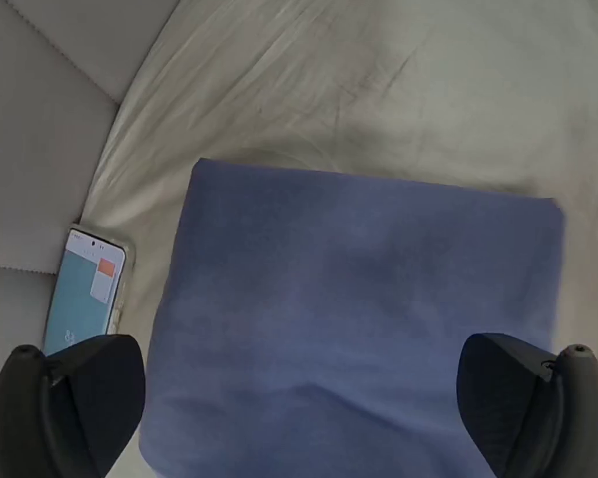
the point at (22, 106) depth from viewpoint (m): 0.16
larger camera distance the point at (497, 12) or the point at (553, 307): point at (497, 12)
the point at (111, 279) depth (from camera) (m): 0.20
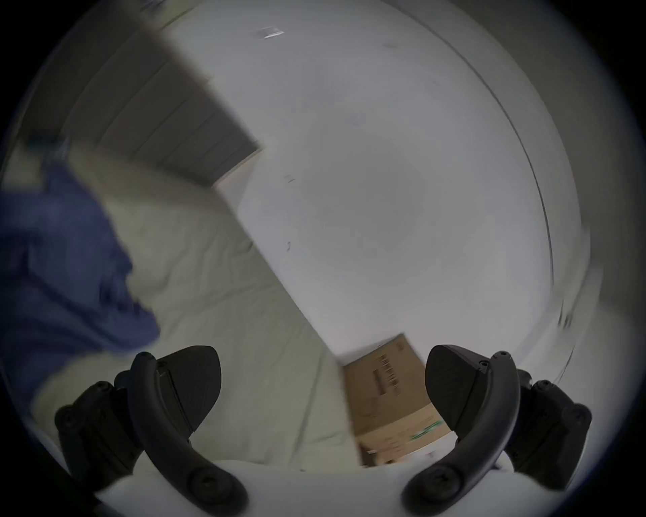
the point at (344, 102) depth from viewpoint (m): 0.95
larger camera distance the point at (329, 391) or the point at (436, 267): point at (436, 267)
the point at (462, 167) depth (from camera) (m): 1.05
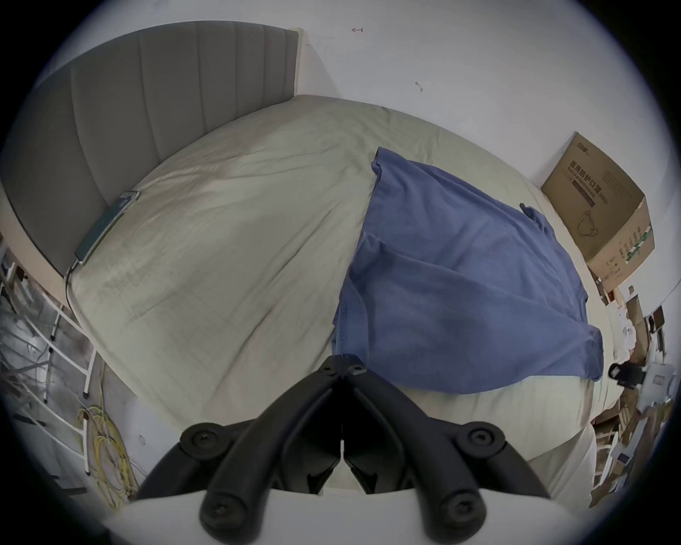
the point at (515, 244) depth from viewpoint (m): 0.27
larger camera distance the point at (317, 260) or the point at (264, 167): point at (264, 167)
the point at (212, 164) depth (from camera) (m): 0.28
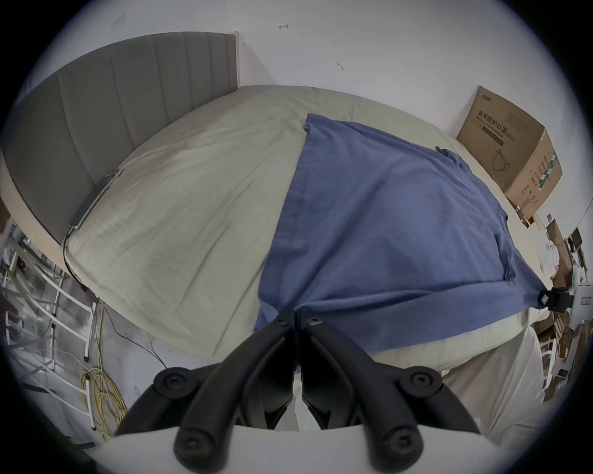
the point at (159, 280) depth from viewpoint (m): 0.14
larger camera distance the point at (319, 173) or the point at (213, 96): point at (213, 96)
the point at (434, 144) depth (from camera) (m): 0.46
